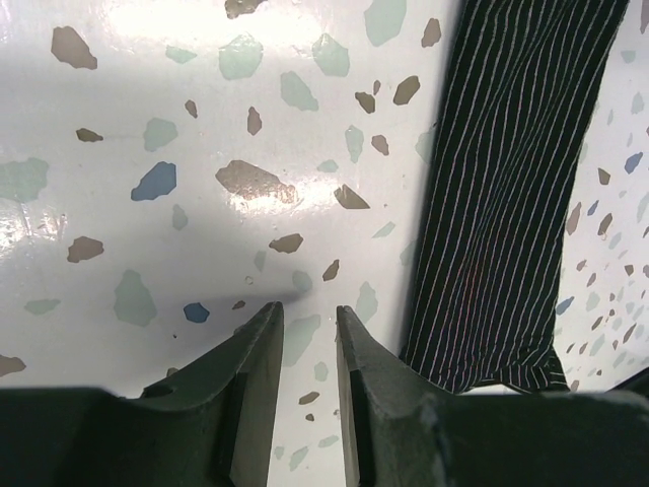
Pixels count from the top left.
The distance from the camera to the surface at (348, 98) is 14 cm.
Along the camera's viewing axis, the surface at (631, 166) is 25 cm out.
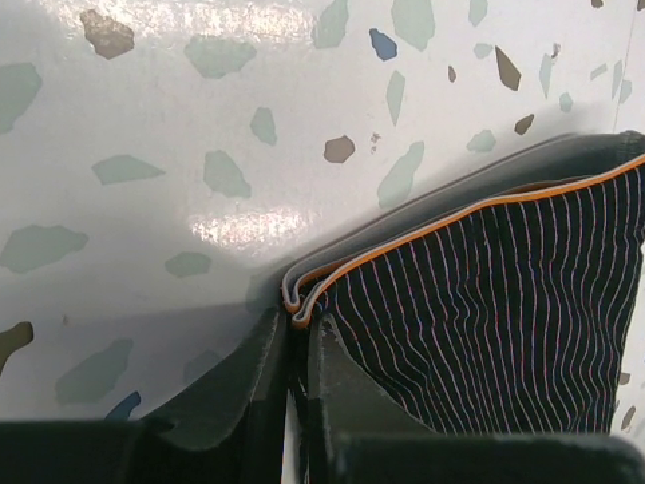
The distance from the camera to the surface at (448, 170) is 17 cm.
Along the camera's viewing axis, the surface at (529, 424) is 22 cm out.
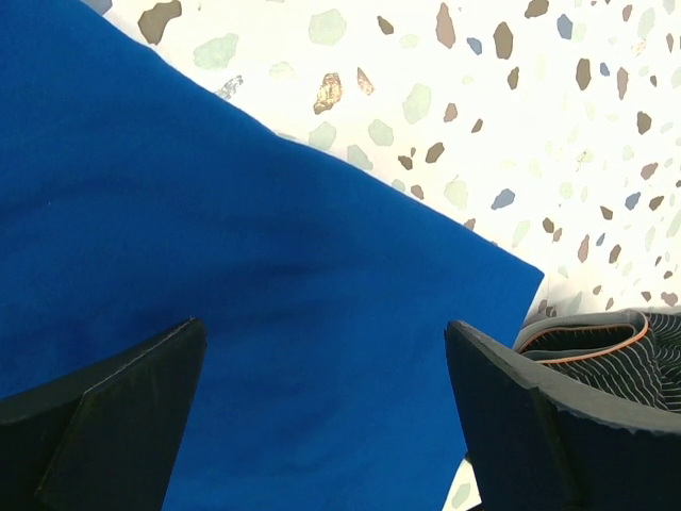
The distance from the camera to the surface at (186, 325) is 13 cm.
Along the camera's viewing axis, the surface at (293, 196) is 18 cm out.
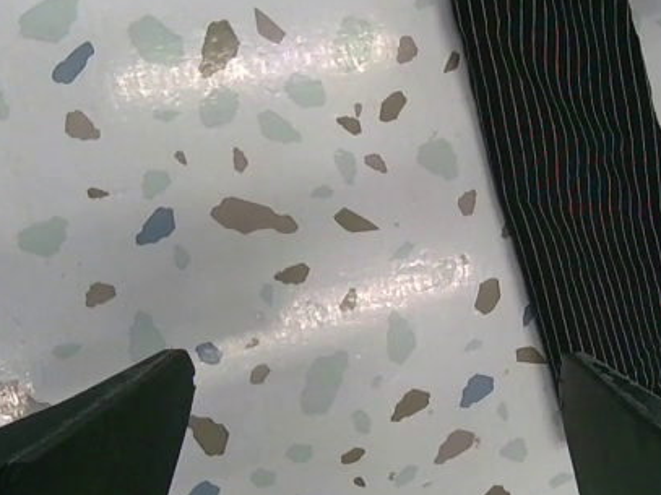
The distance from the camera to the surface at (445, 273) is 26 cm.
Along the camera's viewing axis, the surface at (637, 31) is 28 cm out.
